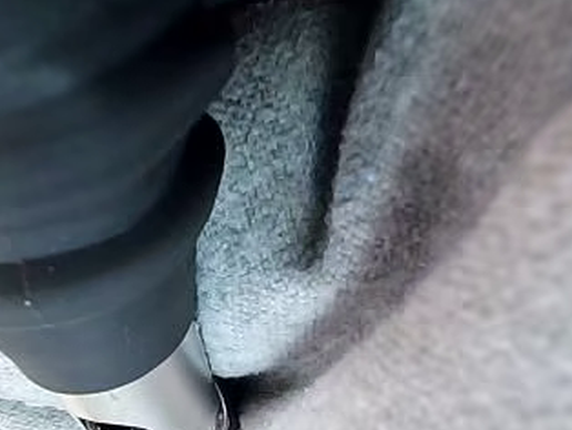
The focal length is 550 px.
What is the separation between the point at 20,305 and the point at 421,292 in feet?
0.159

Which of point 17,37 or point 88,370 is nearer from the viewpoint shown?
point 17,37

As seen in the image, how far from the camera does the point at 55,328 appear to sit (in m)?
0.059

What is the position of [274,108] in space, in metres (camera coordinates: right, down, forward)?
(-0.002, -0.013, 0.073)

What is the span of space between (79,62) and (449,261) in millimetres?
47

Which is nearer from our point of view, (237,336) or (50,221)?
(50,221)

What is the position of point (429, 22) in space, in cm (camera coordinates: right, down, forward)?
(1.6, -2.2, 7.2)

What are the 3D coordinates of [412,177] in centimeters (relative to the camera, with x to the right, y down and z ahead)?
(1.6, -0.4, 7.5)

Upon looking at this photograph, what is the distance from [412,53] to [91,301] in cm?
4.9

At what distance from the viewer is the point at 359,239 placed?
0.245 ft

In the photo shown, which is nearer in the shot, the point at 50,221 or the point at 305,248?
the point at 50,221

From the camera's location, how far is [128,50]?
0.053 m

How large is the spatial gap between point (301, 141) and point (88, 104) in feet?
0.101

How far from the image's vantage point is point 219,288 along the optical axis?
0.271 feet

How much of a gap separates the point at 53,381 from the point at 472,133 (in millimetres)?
60

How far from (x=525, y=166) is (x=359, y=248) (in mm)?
22

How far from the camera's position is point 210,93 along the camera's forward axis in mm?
63

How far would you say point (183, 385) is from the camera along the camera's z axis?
7.8cm

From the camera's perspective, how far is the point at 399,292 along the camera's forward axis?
0.074 m

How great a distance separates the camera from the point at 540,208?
59 millimetres

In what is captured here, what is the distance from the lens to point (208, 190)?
2.68 inches
